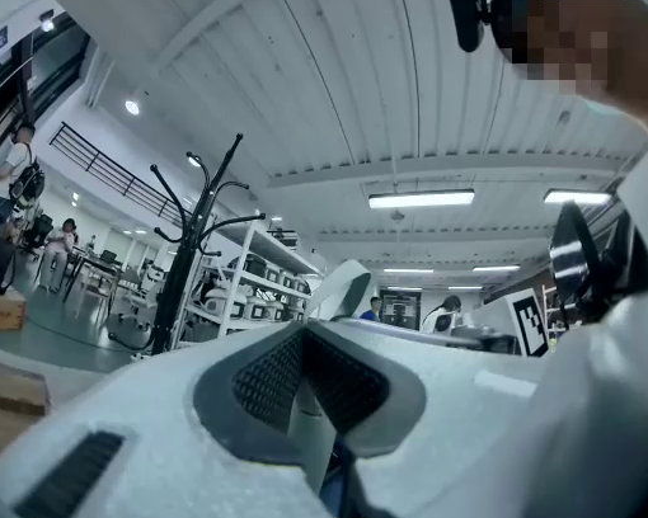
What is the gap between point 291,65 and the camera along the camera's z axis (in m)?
1.024

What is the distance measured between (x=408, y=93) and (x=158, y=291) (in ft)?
13.655

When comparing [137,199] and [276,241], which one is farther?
[137,199]

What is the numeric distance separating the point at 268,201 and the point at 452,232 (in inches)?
133.39

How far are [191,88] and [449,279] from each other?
227.40 inches

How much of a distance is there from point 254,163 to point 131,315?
317.3 cm

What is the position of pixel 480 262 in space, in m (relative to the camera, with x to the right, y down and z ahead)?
(3.659, 0.183, 3.916)

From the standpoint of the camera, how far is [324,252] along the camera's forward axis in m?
4.481

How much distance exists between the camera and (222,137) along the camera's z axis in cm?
180.1

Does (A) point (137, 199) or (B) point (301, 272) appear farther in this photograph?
(A) point (137, 199)

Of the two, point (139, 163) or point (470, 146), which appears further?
point (139, 163)

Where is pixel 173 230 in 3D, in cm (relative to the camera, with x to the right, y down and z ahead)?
(-486.3, -79.5, 508.3)

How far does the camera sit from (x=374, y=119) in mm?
1471

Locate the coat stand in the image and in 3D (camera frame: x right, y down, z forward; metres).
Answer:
(186, 257), at (-0.402, 0.005, 0.482)

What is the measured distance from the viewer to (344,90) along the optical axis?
4.008ft

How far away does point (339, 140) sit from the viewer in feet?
5.782

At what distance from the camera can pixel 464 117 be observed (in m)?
1.247

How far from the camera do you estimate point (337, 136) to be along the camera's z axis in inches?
67.42
